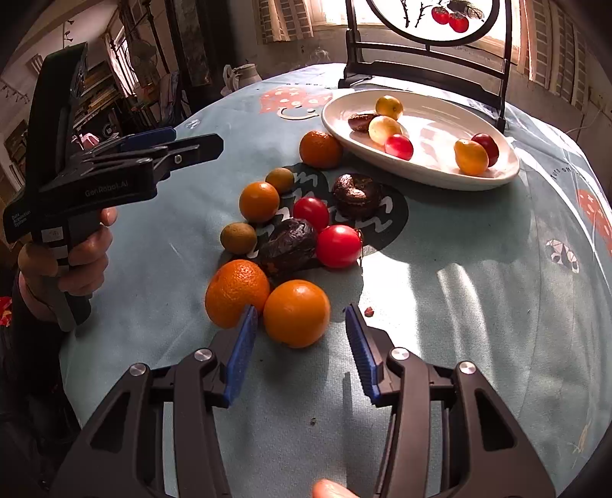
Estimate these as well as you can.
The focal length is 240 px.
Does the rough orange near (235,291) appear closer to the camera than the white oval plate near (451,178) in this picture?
yes

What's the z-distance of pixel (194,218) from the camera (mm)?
~226 mm

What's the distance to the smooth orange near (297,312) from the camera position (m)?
~0.120 m

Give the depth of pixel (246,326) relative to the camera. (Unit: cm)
~9.9 cm

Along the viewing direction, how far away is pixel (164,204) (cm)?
~25.4 cm

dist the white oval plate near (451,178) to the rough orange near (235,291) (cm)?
~17.9 cm

